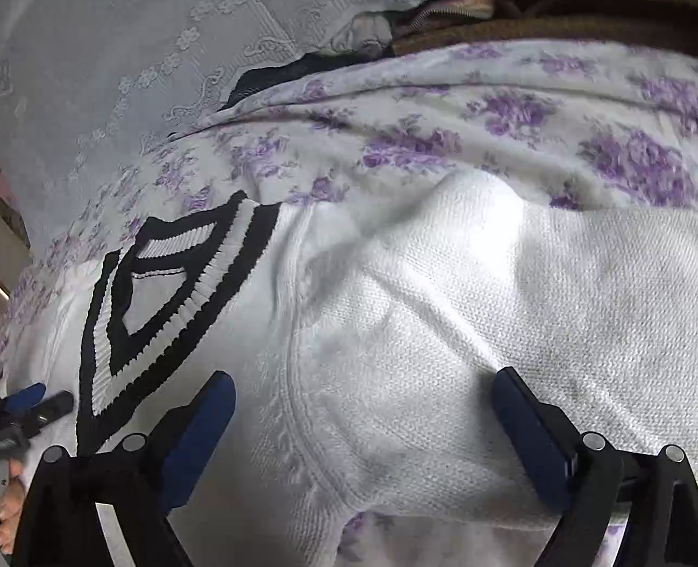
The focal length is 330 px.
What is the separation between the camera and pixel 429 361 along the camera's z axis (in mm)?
111

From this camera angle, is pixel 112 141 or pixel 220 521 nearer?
pixel 220 521

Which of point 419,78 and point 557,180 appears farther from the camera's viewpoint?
point 419,78

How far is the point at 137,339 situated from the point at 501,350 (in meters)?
0.219

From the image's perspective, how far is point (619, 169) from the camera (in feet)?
0.411

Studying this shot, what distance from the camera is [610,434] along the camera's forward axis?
0.230 ft

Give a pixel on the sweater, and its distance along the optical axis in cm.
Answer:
(471, 324), 11.5 cm

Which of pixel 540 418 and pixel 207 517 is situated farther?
pixel 207 517

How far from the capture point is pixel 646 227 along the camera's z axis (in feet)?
0.336

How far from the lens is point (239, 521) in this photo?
9.1cm

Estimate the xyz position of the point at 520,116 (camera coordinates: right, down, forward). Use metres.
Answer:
(0.108, -0.107, 0.170)

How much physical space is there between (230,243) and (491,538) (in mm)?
210

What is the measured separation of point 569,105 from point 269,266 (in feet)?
0.694

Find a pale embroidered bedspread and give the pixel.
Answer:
(148, 23)

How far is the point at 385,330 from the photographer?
12.0 cm

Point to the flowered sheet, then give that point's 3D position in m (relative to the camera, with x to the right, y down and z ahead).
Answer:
[525,120], at (0.109, -0.103, 0.168)

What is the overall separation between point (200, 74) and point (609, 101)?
607 millimetres

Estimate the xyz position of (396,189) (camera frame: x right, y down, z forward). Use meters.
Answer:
(0.026, -0.053, 0.180)

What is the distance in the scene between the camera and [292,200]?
217 millimetres

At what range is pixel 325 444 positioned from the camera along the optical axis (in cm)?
10.0
